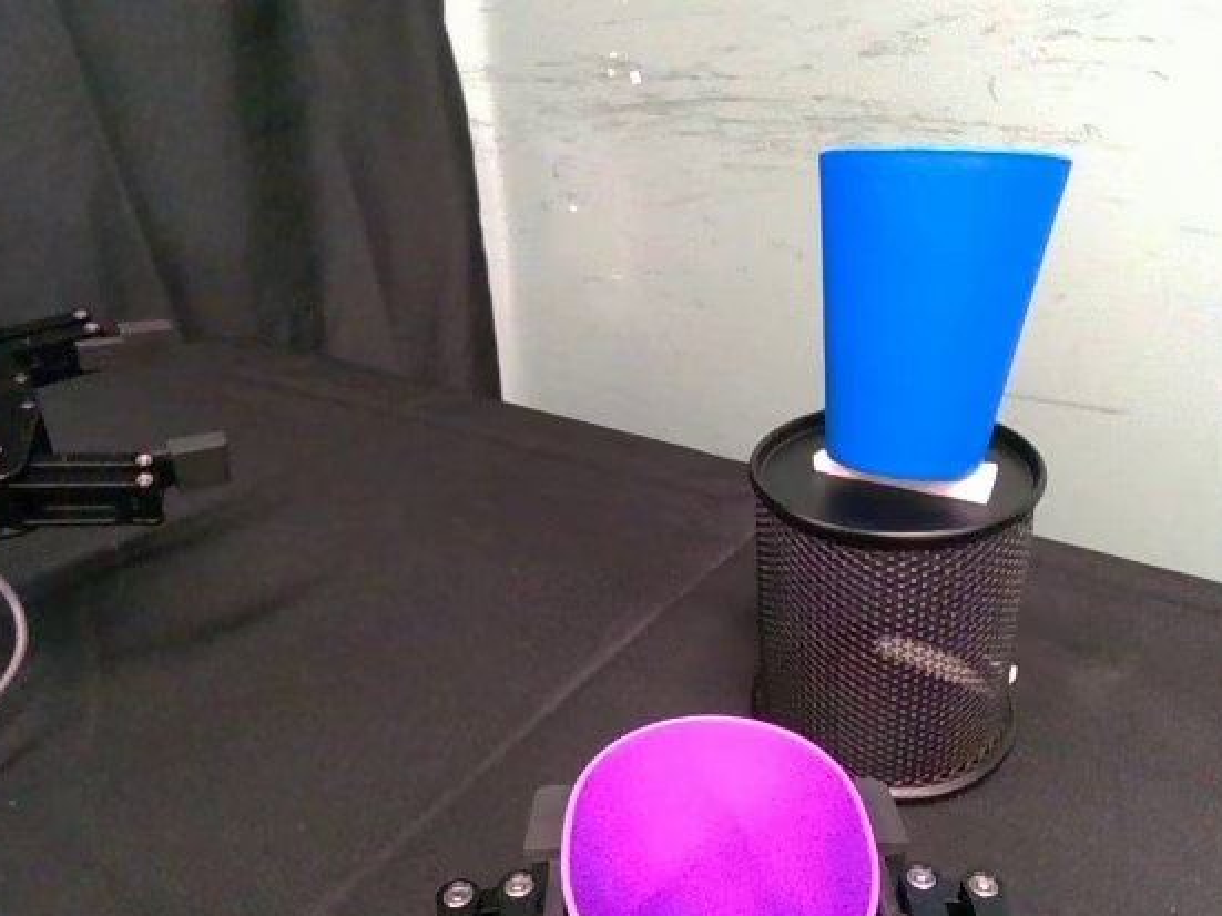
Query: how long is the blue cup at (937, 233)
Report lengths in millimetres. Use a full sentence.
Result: Measured end to end, the blue cup at (937, 233) is approximately 82 millimetres.
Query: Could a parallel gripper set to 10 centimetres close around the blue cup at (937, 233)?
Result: Yes
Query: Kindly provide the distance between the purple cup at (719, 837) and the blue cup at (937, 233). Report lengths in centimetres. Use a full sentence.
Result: distance from the purple cup at (719, 837) to the blue cup at (937, 233) is roughly 14.5 centimetres
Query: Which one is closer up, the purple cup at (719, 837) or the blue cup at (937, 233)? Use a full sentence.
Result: Between the purple cup at (719, 837) and the blue cup at (937, 233), the one closer to the camera is the purple cup.
